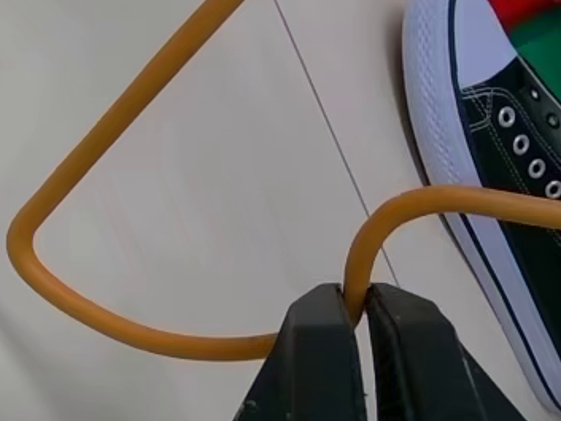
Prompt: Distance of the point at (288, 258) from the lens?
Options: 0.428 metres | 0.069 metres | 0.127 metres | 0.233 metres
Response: 0.233 metres

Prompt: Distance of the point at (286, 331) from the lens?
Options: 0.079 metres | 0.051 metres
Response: 0.079 metres

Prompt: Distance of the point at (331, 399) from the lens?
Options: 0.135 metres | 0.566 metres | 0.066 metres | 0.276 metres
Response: 0.066 metres

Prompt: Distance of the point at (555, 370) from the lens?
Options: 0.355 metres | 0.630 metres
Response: 0.355 metres

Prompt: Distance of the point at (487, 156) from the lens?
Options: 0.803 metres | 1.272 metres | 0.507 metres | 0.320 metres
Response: 0.320 metres

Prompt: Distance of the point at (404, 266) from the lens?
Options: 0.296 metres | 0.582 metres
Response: 0.296 metres

